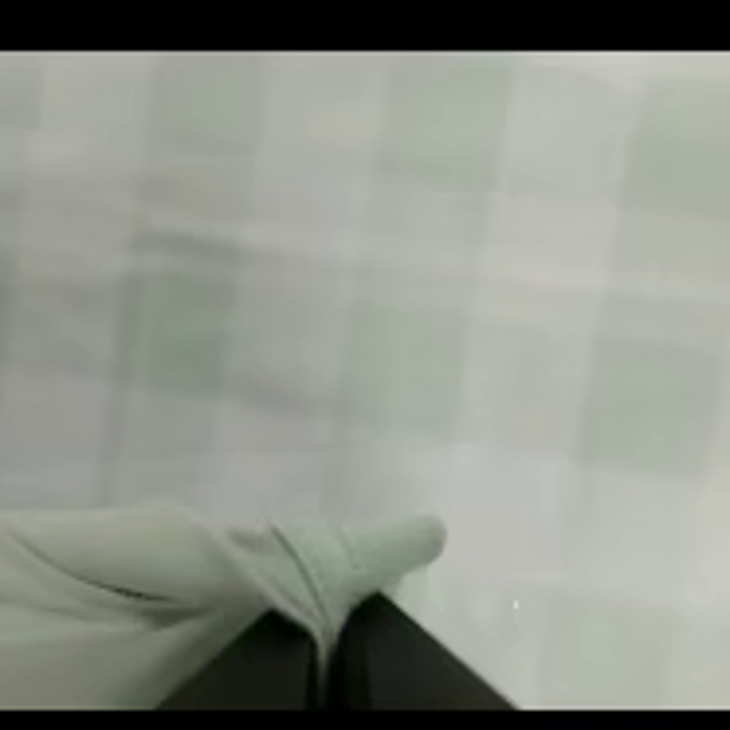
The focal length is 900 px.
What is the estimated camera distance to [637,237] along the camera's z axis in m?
0.297

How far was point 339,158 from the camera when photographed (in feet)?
1.009

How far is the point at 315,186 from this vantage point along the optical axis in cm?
30.7

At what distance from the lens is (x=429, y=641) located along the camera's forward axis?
156mm

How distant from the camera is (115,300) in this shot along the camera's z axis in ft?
1.021

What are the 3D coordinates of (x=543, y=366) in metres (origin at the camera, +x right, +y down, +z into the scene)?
(0.058, 0.001, 0.297)

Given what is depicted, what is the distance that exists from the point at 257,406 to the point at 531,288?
0.325 feet

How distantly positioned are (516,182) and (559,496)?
0.103 meters

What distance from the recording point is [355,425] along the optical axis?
0.988ft

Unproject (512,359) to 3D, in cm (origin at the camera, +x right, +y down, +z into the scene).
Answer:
(4.8, -0.2, 29.8)

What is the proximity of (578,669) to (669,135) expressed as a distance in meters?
0.174

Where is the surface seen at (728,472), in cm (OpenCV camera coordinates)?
(11.5, 3.4, 28.9)

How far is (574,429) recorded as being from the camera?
295mm

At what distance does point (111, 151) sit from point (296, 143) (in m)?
0.065

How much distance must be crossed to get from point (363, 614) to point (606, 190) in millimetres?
184

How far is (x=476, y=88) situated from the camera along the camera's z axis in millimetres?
305

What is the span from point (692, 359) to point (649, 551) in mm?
63

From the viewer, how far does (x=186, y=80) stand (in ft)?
1.029
